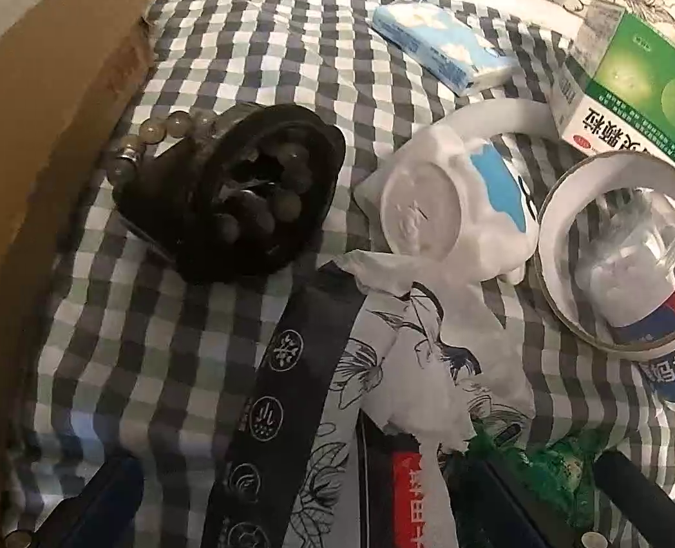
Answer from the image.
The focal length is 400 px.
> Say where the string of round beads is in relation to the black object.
The string of beads is partly inside the black object and hangs over its side.
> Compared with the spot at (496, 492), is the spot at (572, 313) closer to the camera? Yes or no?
no
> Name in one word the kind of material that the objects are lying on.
Fabric
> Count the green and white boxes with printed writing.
One box
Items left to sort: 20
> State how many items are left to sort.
There are 20 items left to sort.
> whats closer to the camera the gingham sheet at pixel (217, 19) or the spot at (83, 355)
the spot at (83, 355)
